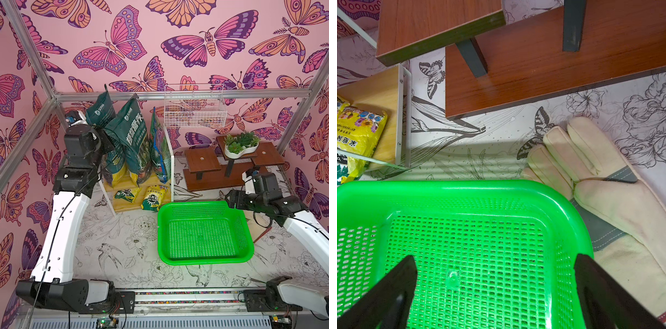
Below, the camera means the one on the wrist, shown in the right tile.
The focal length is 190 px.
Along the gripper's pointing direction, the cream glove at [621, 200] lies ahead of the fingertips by 12.6 centimeters.
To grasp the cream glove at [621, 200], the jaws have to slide right.
